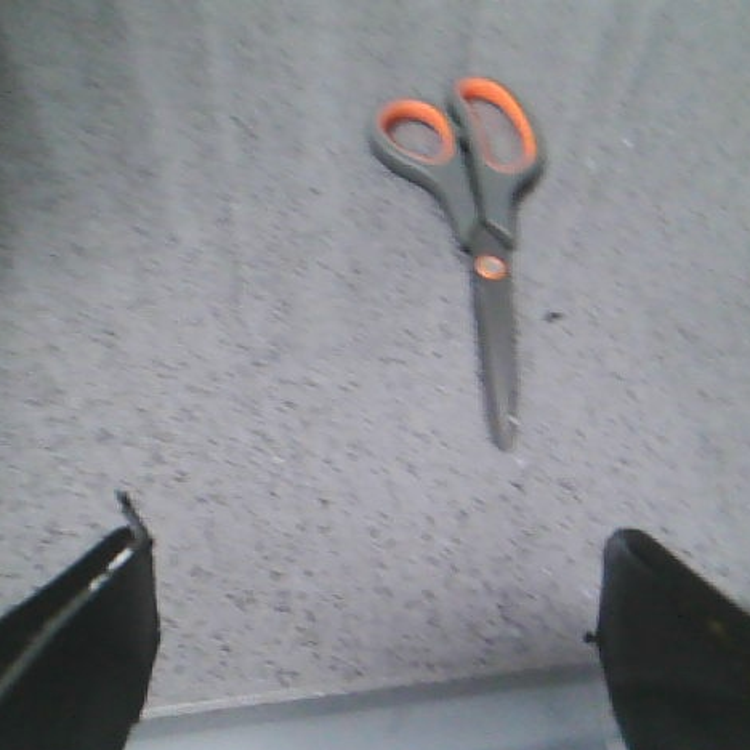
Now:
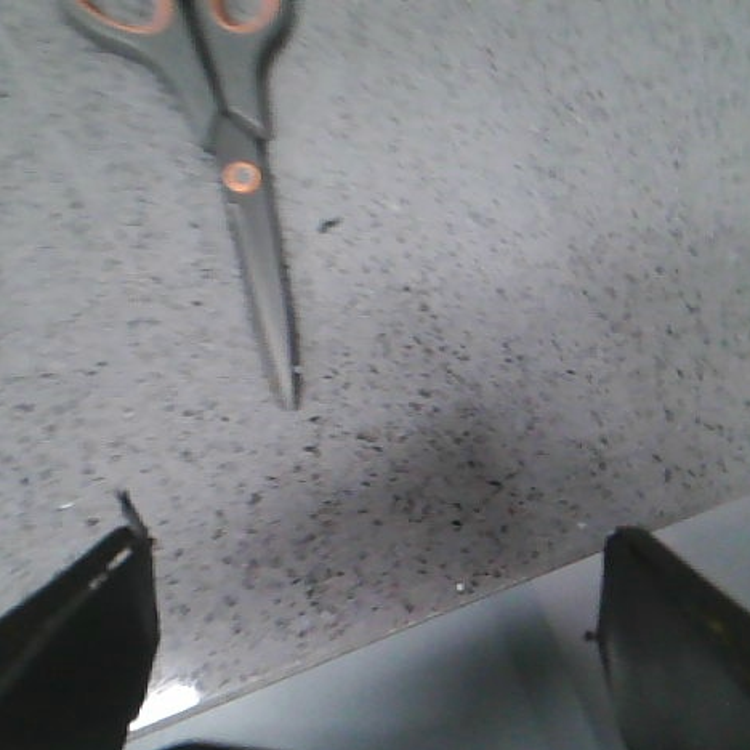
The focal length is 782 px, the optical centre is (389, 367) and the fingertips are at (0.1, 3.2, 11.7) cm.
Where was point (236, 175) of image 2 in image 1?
[487, 265]
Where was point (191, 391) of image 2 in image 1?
[422, 419]
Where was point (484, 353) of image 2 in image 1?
[683, 440]
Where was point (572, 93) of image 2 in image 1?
out of view
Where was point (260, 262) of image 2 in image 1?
[495, 331]
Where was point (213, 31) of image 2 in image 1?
[482, 168]
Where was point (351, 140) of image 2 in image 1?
[580, 260]
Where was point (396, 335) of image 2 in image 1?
[602, 410]
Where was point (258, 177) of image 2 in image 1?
[503, 270]
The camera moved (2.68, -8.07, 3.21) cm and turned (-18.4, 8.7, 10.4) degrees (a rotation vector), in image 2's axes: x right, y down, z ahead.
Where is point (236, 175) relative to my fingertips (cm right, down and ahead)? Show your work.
In image 1: (487, 265)
Lens distortion: small
With the camera's turn undone = (487, 265) rotated by (18.4, -8.7, -10.4) degrees = (325, -16)
Parallax in y = -16 - 175 = -191 px
Pixels from centre = -16 - 367 = -383 px
Depth = (focal length × move down - pixels from centre × move ahead) / parallax = (782 × (-8.07) - (-383) × 3.21) / (-191) = (-6310.74 - (-1229.43)) / (-191) = -5081.31 / (-191) = 26.6 cm
Right of the camera = (x - centre x) × depth / focal length = (236 - 389) × 26.6 / 782 = -5.2 cm
Down from the camera = (y - centre y) × depth / focal length = (175 - 367) × 26.6 / 782 = -6.5 cm
From the fingertips = (right, down, depth) - fingertips = (-5.2, -6.5, 26.6) - (0.1, 3.2, 11.7) = (-5.3, -9.7, 14.9) cm
Would the fingertips close on that exact spot? no
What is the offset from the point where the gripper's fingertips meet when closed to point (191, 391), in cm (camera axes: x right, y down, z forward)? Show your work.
In image 1: (422, 419)
Lens distortion: small
With the camera's turn undone = (422, 419) rotated by (18.4, -8.7, -10.4) degrees = (287, 168)
Parallax in y = 168 - 391 = -223 px
Pixels from centre = 168 - 367 = -199 px
Depth = (focal length × move down - pixels from centre × move ahead) / parallax = (782 × (-8.07) - (-199) × 3.21) / (-223) = (-6310.74 - (-638.79)) / (-223) = -5671.95 / (-223) = 25.4 cm
Right of the camera = (x - centre x) × depth / focal length = (191 - 389) × 25.4 / 782 = -6.4 cm
Down from the camera = (y - centre y) × depth / focal length = (391 - 367) × 25.4 / 782 = 0.8 cm
From the fingertips = (right, down, depth) - fingertips = (-6.4, 0.8, 25.4) - (0.1, 3.2, 11.7) = (-6.5, -2.4, 13.7) cm
Would the fingertips close on that exact spot? no
